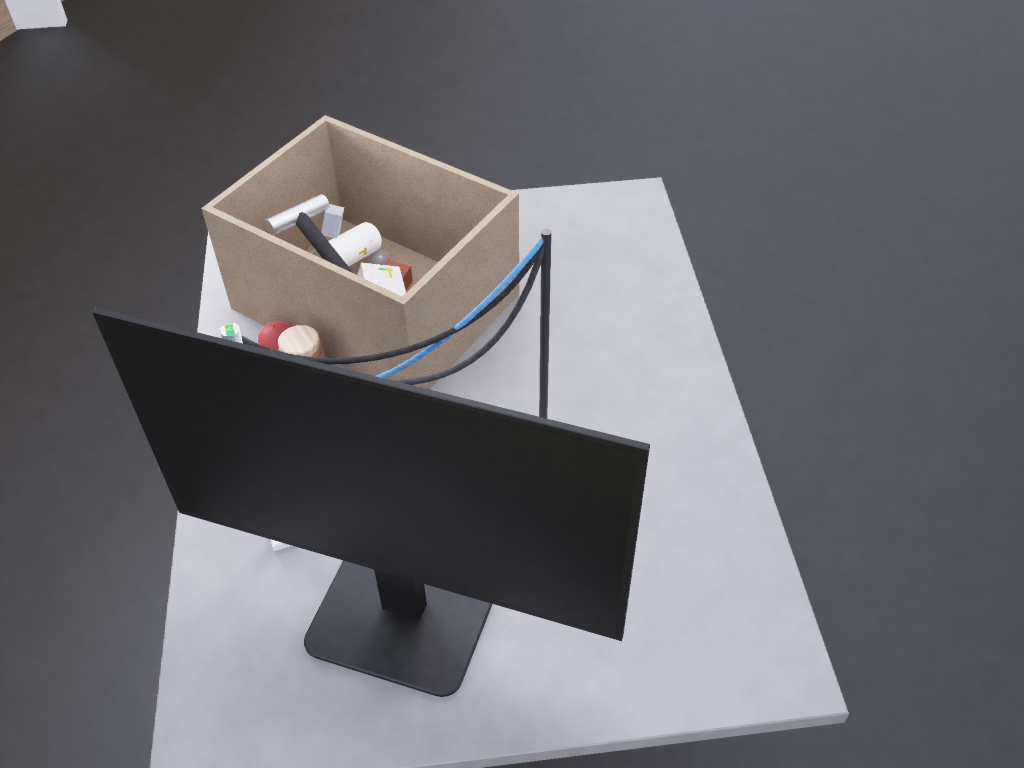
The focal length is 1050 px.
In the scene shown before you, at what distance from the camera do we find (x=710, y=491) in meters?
1.548

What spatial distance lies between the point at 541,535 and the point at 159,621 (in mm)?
1469

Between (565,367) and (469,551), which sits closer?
(469,551)

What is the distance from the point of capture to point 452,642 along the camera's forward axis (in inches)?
54.32

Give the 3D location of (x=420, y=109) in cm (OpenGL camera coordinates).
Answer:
(-31.4, 94.1, -359.9)

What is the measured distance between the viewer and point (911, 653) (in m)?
2.238

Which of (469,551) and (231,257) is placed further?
(231,257)

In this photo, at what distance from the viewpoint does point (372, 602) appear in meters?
1.421

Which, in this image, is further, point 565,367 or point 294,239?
point 294,239

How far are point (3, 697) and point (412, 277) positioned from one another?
1270 mm

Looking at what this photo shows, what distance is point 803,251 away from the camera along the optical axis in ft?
10.148

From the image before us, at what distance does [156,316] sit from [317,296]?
1492 millimetres

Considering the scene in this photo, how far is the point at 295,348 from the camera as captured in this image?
161.7 centimetres

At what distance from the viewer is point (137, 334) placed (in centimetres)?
110.5

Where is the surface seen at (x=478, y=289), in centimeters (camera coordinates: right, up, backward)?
(-5.4, 15.2, -168.7)

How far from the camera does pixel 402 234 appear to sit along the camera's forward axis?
189.2 centimetres

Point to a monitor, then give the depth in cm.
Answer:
(390,495), 117.7 cm

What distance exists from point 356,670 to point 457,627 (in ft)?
0.465
